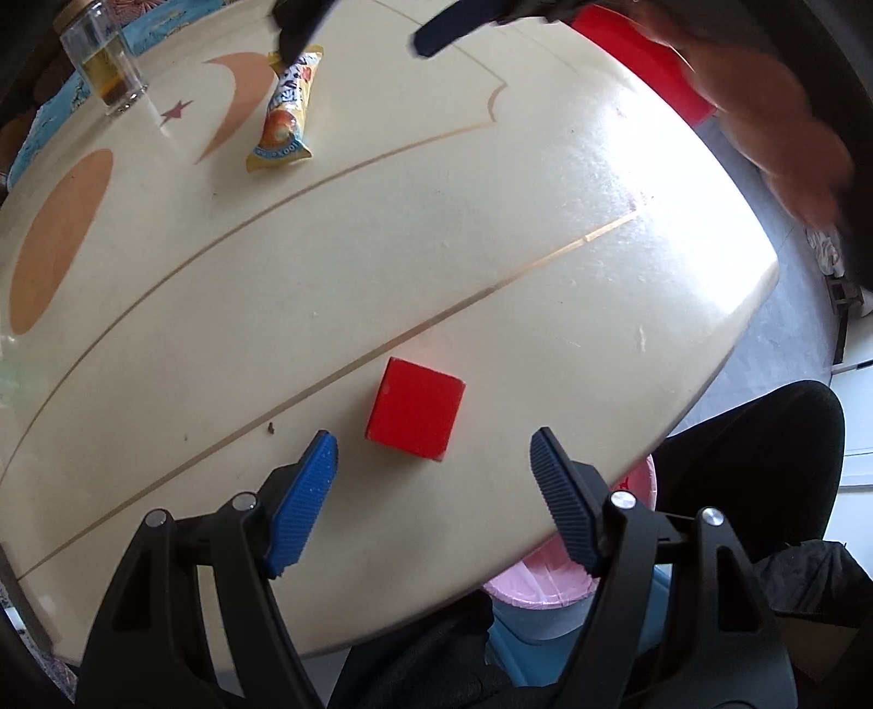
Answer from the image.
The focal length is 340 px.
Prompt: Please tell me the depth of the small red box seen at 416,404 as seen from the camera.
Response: 11.5 cm

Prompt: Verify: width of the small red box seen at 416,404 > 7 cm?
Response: no

